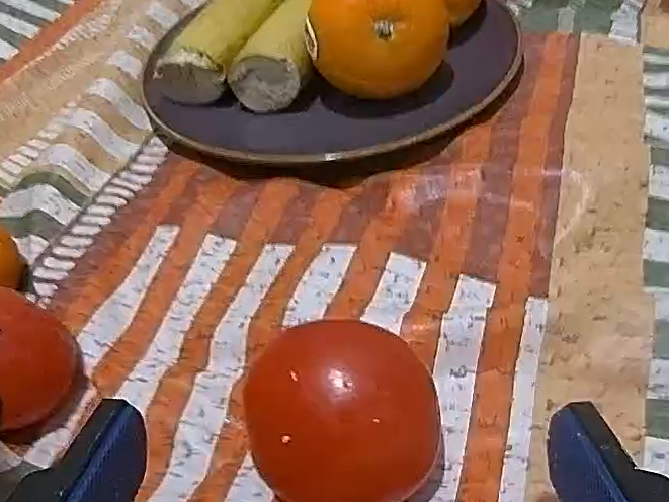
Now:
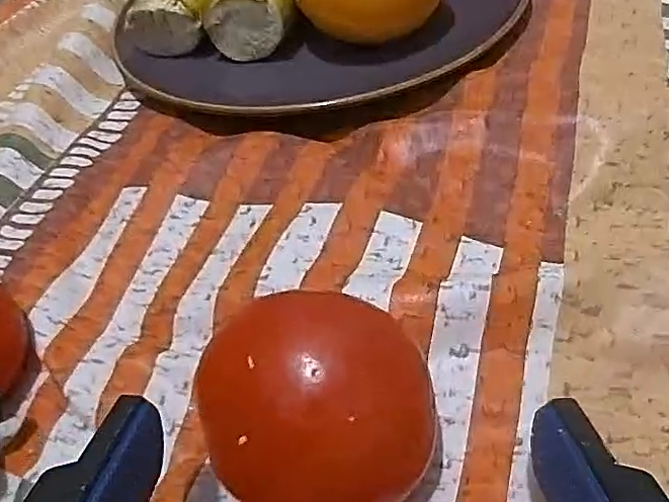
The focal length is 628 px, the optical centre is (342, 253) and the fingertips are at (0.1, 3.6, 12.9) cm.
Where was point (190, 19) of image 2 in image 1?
[215, 73]
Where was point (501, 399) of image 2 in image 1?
[493, 413]
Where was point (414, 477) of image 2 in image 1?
[421, 476]
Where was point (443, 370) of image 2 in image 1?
[445, 388]
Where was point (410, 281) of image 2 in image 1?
[417, 313]
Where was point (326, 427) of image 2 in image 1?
[354, 432]
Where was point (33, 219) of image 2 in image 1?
[75, 252]
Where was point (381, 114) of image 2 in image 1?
[389, 165]
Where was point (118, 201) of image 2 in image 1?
[153, 239]
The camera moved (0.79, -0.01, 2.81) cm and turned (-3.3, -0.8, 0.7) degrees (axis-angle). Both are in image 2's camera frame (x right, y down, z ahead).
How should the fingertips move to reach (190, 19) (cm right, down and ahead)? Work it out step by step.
Match in image 1: (215, 73)
Lens distortion: too large to triangulate
Depth by eye ~ 25.0 cm
Right of the camera ~ -6.5 cm
Down from the camera ~ -10.0 cm
From the fingertips = (right, down, depth) - fingertips = (-6.5, -10.0, 25.0) - (0.1, 3.6, 12.9) = (-6.6, -13.6, 12.1) cm
Between the fingers? no
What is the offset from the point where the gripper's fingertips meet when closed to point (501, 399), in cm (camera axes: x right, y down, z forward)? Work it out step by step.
Match in image 1: (493, 413)
Lens distortion: small
Corrected for the turn = (493, 413) rotated by (3.3, 0.8, -0.7) degrees = (502, 374)
Shift in y = 374 - 399 = -25 px
Pixels from centre = 374 - 253 = 121 px
Depth = (focal length * move down - pixels from centre * move ahead) / shift = (628 * (-0.01) - 121 * 2.81) / (-25) = (-6.28 - 340.01) / (-25) = -346.29 / (-25) = 13.9 cm
Right of the camera = (x - centre x) * depth / focal length = (501 - 342) * 13.9 / 628 = 3.5 cm
Down from the camera = (y - centre y) * depth / focal length = (399 - 253) * 13.9 / 628 = 3.2 cm
From the fingertips = (right, down, depth) - fingertips = (3.5, 3.2, 13.9) - (0.1, 3.6, 12.9) = (3.4, -0.4, 1.0) cm
Between the fingers? maybe
